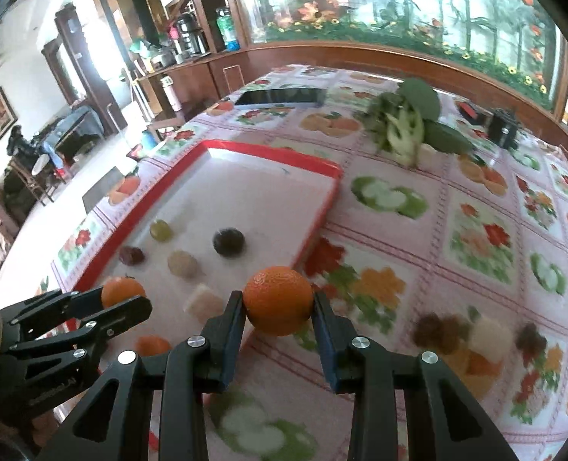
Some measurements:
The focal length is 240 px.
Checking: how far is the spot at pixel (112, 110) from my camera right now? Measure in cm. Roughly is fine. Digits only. 231
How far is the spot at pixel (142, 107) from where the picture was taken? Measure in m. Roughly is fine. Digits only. 1.64
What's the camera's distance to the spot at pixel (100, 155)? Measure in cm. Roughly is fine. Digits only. 230
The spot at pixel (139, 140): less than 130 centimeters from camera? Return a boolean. False
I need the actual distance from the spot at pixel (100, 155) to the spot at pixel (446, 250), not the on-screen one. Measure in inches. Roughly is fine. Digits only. 137
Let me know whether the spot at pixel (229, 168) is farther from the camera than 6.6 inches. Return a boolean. True
